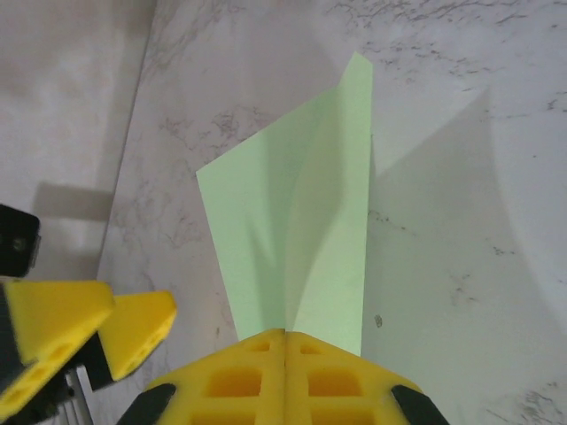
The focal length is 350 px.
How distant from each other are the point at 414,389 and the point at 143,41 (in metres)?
0.68

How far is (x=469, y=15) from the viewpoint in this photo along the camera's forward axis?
142 millimetres

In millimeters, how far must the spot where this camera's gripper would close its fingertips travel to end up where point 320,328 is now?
38

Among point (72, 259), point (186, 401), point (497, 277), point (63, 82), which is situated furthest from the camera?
point (72, 259)

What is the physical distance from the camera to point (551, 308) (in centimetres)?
10.6

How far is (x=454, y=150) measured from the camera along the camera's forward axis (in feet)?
0.45

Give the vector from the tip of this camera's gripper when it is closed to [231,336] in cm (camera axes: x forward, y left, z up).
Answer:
(14.0, 3.5, -4.5)

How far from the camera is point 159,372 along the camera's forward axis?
1.019 ft

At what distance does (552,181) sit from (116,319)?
24.6 centimetres

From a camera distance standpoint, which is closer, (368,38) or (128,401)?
(368,38)

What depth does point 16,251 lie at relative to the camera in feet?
0.70

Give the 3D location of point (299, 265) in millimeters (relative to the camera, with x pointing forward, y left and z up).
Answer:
(129, -6, -18)

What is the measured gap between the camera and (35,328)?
13.9cm

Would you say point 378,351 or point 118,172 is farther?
point 118,172

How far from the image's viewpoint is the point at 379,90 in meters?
0.17

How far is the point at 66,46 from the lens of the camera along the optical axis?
1.739 ft

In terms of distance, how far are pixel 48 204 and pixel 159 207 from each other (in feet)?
0.94

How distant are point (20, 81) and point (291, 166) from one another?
56.0 cm

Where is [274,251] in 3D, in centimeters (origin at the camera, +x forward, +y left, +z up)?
(13.3, 0.3, -1.4)

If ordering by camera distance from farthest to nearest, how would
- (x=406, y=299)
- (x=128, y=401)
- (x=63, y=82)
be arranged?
(x=63, y=82)
(x=128, y=401)
(x=406, y=299)

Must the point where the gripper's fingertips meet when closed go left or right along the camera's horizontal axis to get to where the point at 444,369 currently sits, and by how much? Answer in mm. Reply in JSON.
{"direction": "right", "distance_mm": 59}

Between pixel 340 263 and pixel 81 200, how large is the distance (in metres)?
0.56

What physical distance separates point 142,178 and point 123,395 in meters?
0.25

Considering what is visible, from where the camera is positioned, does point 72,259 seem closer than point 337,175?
No

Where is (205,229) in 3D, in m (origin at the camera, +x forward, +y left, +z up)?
(0.288, 0.064, -0.012)

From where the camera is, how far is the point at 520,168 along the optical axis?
4.68 inches

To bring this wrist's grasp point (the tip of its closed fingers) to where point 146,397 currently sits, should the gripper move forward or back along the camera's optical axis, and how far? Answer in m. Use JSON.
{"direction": "back", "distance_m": 0.033}
